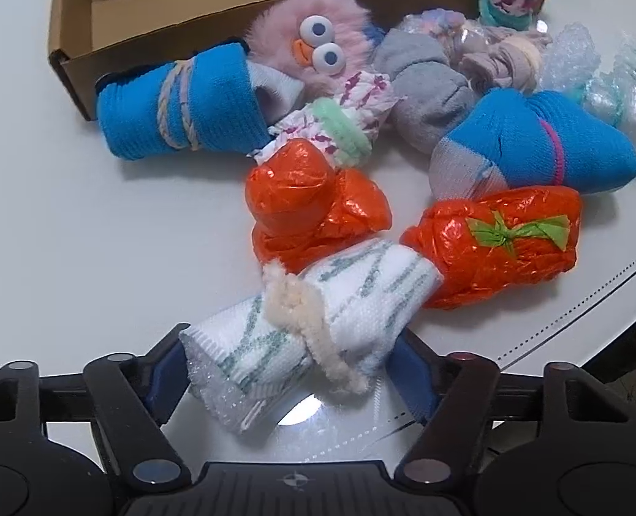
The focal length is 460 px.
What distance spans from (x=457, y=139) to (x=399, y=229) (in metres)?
0.047

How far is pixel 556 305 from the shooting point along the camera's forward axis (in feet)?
0.591

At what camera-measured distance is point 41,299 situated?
0.179m

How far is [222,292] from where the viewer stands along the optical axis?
18.2cm

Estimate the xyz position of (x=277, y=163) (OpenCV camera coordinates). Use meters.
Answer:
(-0.014, -0.033, 0.156)

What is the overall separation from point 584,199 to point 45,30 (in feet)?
1.256

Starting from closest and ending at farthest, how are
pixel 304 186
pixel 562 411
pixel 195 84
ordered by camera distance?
pixel 562 411 → pixel 304 186 → pixel 195 84

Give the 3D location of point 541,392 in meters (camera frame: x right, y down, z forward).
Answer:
(0.048, 0.029, 0.086)

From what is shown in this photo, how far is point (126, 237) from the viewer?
193 millimetres

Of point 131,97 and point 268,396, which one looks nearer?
point 268,396

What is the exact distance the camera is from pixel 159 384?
105mm

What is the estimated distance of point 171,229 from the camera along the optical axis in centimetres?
19.5

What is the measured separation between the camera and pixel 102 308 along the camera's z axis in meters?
0.178

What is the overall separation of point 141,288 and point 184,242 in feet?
0.090

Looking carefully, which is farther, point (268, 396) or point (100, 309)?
point (100, 309)

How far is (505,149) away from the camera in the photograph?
0.507 feet

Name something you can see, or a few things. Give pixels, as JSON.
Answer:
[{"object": "cardboard box", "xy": [76, 19]}]

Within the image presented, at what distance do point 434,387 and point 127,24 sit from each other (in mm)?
287
